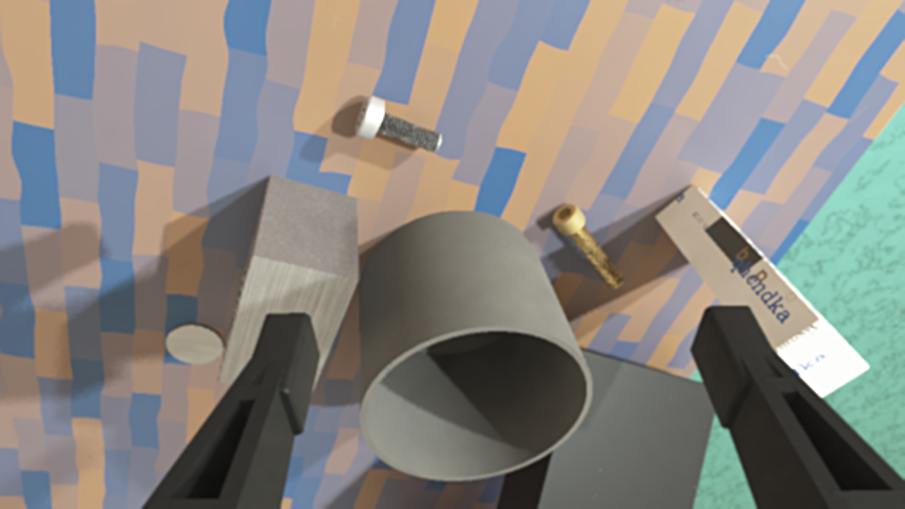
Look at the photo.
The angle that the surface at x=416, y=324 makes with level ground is 89 deg.
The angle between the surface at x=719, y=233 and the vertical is 0 deg.
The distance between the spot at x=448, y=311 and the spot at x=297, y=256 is 2.1 inches.
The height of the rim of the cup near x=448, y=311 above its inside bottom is 2.8 inches.
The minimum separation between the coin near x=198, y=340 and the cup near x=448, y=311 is 2.7 inches.
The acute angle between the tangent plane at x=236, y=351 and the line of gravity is 90 deg.
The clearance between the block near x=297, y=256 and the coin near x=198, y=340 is 1.1 inches.
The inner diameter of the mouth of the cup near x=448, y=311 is 3.3 inches.
